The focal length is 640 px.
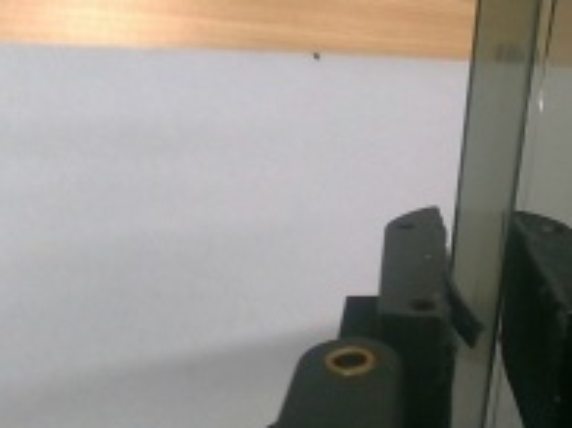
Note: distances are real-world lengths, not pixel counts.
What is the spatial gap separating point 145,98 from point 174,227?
0.048 meters

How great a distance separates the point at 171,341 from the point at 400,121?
0.124 m

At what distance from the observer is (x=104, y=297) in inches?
6.24

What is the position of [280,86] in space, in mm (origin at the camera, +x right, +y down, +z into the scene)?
(-1, -44, 226)

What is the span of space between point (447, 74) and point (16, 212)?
0.176 meters

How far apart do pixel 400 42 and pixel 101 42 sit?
13.9 cm

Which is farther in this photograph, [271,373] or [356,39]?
[356,39]

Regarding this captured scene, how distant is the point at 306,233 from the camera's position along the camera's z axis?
18.9 centimetres

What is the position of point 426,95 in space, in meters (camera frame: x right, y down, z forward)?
(0.057, -0.048, 0.252)

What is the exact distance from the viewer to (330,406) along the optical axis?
64 mm

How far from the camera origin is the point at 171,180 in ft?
0.612

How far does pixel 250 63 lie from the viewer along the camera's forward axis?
23.0 cm

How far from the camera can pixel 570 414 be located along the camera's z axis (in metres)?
0.072

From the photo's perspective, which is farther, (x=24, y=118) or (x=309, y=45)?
(x=309, y=45)

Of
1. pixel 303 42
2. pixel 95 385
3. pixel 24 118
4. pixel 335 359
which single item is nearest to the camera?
pixel 335 359

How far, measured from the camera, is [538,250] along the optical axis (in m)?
0.084

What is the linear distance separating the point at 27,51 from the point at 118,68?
2.4cm

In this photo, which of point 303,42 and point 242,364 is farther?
point 303,42

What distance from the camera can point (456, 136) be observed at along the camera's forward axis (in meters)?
0.242

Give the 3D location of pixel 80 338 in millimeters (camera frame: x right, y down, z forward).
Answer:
(-44, 28, 150)

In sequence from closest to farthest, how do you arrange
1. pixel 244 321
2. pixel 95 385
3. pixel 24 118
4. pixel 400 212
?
1. pixel 95 385
2. pixel 244 321
3. pixel 24 118
4. pixel 400 212

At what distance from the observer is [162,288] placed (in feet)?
0.539

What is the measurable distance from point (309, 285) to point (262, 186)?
36mm
